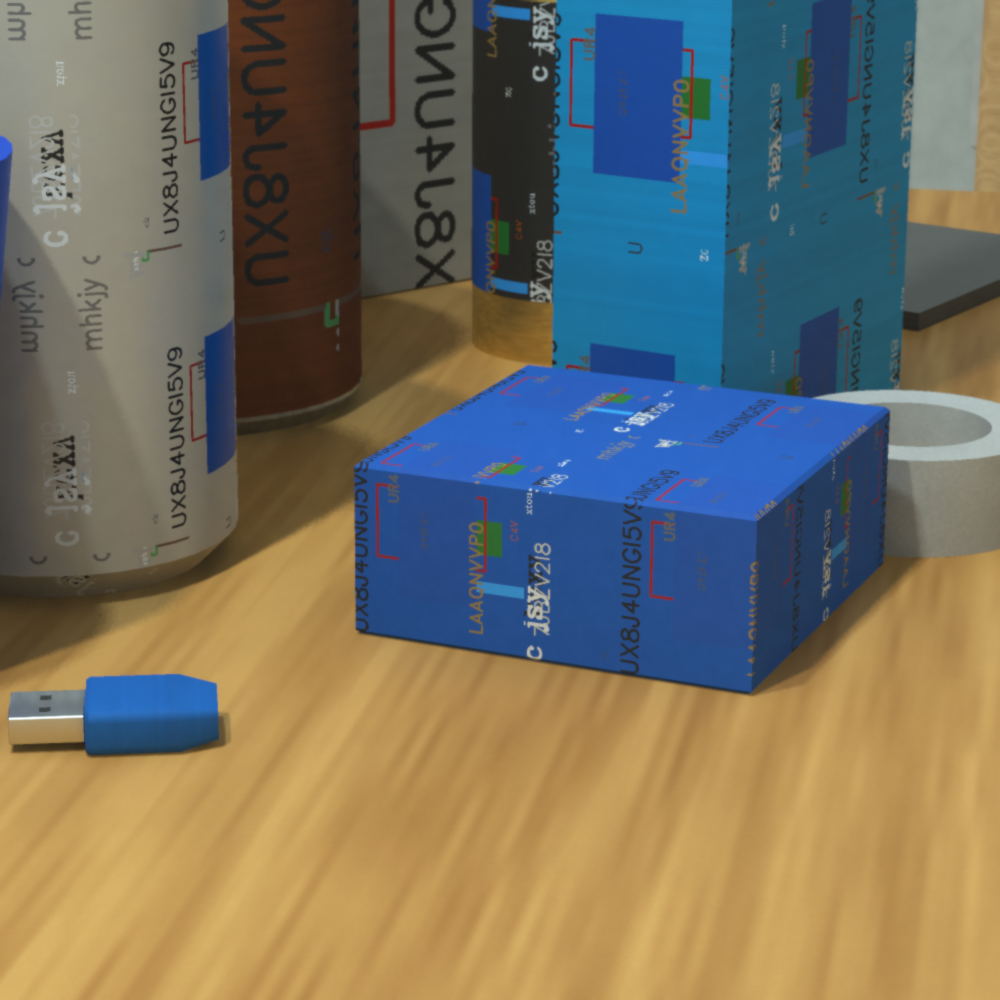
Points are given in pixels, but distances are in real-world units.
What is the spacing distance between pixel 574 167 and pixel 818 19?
0.06 m

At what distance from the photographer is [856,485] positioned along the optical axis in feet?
1.77

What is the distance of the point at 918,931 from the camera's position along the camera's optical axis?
41.4 cm

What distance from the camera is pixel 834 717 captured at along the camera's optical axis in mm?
490

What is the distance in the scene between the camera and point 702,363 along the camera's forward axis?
1.956 feet

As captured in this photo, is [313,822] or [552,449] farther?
[552,449]

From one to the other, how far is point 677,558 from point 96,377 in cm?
10.9

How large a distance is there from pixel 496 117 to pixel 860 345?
10.5 cm

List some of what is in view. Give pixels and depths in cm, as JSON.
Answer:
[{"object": "plug", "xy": [119, 714], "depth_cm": 47.0}]

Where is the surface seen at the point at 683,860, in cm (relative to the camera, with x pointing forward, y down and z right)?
(43.6, 5.2, 2.7)

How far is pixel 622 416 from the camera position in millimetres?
547

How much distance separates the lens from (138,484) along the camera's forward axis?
53.7cm

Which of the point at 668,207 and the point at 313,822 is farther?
the point at 668,207

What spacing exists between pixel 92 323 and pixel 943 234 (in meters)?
0.36

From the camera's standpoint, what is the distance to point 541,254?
0.70m

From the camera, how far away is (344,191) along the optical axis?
0.65m

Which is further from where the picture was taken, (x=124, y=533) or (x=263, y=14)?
(x=263, y=14)

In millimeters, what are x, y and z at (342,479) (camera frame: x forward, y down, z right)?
(616, -4, -32)
